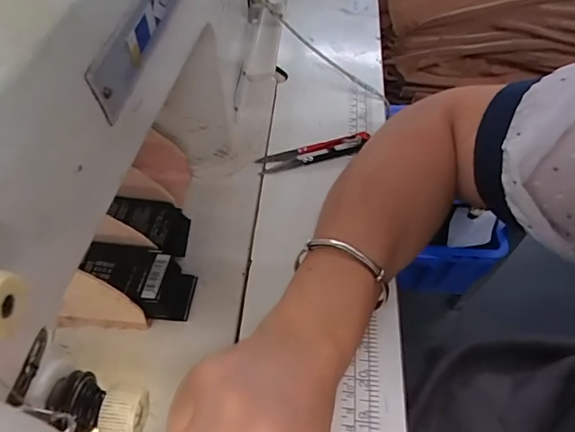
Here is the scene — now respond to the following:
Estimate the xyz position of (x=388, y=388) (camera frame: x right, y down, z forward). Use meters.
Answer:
(0.066, 0.112, 0.293)

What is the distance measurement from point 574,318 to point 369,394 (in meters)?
1.025

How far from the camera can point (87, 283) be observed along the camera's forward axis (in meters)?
0.273

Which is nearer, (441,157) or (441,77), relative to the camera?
(441,157)

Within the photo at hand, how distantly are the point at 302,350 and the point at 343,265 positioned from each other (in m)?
0.060

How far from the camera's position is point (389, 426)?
0.912ft

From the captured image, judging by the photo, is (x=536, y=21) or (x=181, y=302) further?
(x=536, y=21)

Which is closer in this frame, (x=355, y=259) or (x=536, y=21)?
(x=355, y=259)

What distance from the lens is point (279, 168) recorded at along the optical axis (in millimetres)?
400

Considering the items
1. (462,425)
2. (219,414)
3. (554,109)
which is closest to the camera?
(219,414)

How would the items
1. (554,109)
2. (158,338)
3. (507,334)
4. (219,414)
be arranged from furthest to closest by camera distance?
(507,334) > (158,338) > (554,109) > (219,414)

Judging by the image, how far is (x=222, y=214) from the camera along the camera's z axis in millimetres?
367

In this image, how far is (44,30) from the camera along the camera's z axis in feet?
0.463

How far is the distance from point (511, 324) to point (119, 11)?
1.164m

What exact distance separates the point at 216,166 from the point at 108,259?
0.428 ft

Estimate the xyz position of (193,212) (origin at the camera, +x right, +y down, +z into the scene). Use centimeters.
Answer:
(-7.5, -0.3, 36.1)

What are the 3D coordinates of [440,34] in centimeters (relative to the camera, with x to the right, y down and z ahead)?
(19.7, -23.3, 57.8)

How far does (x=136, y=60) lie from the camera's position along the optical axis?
0.186 m

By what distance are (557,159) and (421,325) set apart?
2.880 ft

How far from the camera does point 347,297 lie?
0.862 feet

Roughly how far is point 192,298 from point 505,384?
0.325m

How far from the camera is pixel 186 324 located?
0.310 meters

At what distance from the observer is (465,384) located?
1.440 ft
